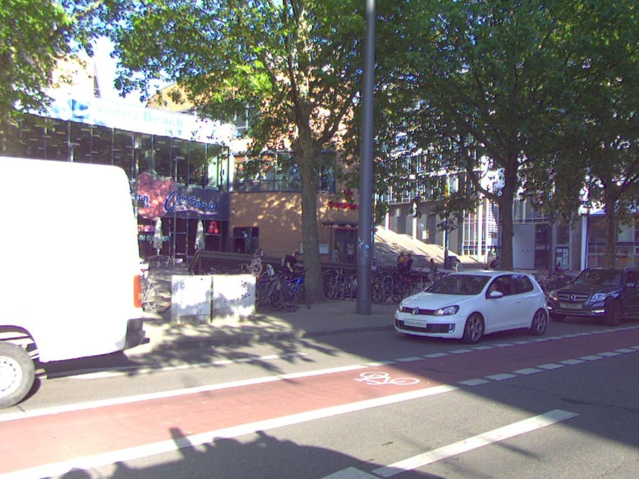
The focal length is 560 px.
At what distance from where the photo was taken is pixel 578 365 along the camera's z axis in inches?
337

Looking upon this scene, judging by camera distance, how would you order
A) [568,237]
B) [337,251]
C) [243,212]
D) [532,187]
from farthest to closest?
[568,237], [337,251], [243,212], [532,187]

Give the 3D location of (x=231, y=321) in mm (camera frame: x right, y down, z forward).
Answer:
(-1946, 1745, 12270)

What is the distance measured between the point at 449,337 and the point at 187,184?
117 ft

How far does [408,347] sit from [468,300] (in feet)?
5.60

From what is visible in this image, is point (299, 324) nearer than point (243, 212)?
Yes

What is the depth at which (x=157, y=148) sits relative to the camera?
161 feet

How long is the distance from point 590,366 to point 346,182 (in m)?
11.3

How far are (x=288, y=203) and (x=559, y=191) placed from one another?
20.1 metres

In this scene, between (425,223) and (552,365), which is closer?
(552,365)

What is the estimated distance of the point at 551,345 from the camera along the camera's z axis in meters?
10.7

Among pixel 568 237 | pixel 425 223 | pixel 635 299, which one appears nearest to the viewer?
pixel 635 299

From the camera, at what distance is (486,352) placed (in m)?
9.70

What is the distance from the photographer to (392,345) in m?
10.5

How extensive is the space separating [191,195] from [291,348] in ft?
119

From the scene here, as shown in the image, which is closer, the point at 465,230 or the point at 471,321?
the point at 471,321

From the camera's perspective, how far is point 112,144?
4758 centimetres

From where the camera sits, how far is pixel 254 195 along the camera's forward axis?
45.7m

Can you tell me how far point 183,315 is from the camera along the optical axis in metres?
11.9

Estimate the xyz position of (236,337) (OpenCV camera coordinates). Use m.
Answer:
(-1.60, 1.81, 10.73)

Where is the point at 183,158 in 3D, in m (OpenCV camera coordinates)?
(-12.30, -6.95, 50.50)

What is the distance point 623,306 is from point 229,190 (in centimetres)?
3544

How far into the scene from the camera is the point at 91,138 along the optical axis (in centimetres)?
3980
